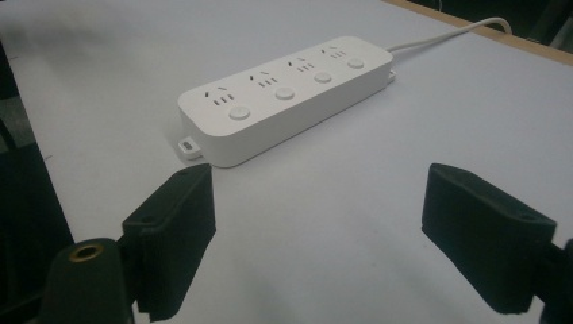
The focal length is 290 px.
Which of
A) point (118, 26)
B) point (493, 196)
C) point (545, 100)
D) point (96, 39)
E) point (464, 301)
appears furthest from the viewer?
point (118, 26)

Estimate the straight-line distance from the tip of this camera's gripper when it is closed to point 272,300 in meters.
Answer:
0.079

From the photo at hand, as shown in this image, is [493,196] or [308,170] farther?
[308,170]

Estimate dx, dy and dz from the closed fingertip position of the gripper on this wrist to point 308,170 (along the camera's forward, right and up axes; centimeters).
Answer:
(10.6, 0.8, 0.0)

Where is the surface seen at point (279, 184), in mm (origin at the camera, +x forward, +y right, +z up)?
(209, -5, -16)

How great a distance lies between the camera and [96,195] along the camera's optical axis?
19.6cm

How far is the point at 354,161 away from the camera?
0.227 m

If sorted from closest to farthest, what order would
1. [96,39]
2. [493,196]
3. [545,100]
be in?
[493,196]
[545,100]
[96,39]

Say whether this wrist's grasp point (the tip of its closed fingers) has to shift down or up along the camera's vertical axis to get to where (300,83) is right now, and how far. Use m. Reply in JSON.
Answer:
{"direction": "up", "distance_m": 0.072}

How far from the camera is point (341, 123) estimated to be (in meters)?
0.259

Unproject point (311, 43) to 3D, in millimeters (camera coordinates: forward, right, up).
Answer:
(367, 32, 147)

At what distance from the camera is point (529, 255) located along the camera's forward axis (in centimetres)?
6.6

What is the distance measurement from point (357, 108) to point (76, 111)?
0.254 meters

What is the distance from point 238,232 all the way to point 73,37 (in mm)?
359

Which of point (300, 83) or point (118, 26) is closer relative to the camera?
point (300, 83)

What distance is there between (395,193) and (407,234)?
0.104ft

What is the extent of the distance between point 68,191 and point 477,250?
233 millimetres

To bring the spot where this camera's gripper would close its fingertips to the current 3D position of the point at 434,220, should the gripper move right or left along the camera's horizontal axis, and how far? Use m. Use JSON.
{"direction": "right", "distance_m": 0.038}

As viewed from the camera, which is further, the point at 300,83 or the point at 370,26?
the point at 370,26

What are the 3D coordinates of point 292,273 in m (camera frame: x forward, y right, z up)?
(0.164, 0.004, -0.062)

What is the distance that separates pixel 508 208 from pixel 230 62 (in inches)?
12.19

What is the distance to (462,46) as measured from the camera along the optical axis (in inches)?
14.68

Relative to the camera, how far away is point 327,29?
0.400 metres

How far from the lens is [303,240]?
0.178 m

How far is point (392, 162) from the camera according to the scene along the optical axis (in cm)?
22.7

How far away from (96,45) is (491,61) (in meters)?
0.472

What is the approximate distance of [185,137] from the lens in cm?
24.0
